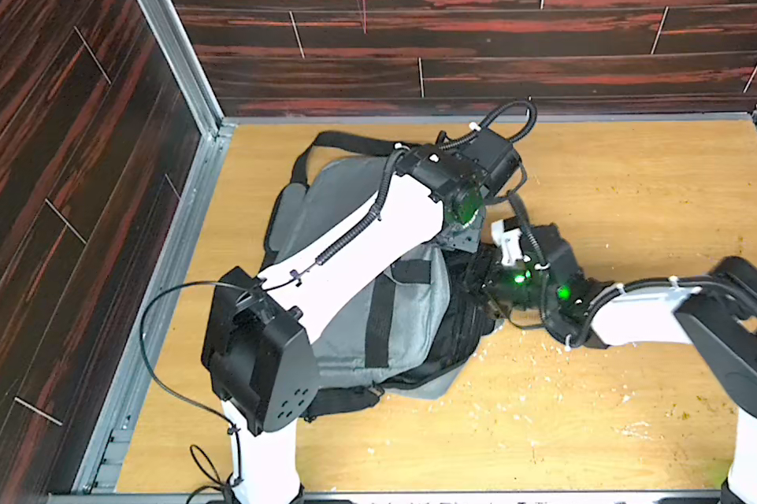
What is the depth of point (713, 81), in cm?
118.6
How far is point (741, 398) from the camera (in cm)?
52.0
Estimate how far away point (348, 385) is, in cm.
80.9
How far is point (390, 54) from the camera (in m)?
1.103
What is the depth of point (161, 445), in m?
0.829
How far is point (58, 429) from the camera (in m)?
0.803
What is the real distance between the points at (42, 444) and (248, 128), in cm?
65.4
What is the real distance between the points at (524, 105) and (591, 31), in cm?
42.5
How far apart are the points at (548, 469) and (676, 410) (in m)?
0.210
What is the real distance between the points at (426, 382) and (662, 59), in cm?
75.5
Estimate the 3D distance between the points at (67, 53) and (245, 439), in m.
0.612
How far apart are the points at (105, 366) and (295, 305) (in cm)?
63.2
